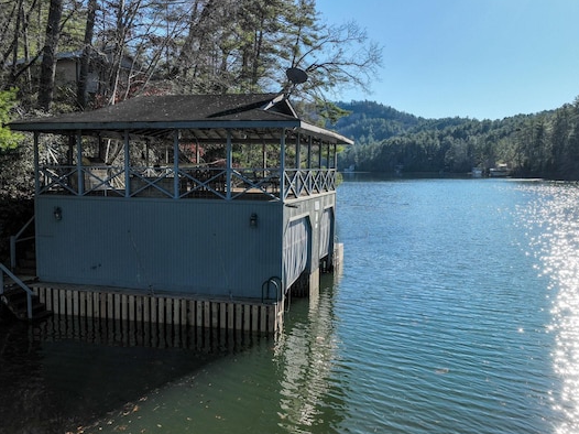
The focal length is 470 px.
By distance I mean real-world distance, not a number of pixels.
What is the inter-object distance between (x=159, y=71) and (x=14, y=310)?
52.2ft

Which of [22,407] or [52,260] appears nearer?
[22,407]

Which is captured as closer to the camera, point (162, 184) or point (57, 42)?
point (162, 184)

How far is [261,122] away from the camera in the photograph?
34.8ft

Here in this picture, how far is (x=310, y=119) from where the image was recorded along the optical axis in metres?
29.0

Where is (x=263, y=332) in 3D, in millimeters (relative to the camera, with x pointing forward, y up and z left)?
(11582, -2787, 619)

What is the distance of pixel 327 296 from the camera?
15922 millimetres

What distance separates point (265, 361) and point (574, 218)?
3606 centimetres

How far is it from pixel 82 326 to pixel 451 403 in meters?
8.95

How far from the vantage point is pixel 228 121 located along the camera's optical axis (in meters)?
10.8

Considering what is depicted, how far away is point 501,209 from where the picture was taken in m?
44.8

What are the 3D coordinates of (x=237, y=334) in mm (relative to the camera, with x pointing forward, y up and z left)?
(11592, -2834, 1257)

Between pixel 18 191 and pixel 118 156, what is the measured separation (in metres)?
6.33

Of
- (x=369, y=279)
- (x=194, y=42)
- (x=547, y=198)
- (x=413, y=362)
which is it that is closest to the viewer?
(x=413, y=362)

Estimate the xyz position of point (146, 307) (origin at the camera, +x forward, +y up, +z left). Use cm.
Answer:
(1207, -227, 355)

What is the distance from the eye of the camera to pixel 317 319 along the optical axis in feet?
44.4

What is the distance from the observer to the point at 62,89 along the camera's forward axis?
25.4m

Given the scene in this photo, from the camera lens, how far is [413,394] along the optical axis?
29.7 feet

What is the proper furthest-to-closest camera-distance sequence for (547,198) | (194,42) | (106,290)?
(547,198) > (194,42) > (106,290)

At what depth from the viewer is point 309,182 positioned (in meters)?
14.3

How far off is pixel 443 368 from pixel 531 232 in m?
23.7

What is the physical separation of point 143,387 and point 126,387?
33cm

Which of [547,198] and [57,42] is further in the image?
[547,198]
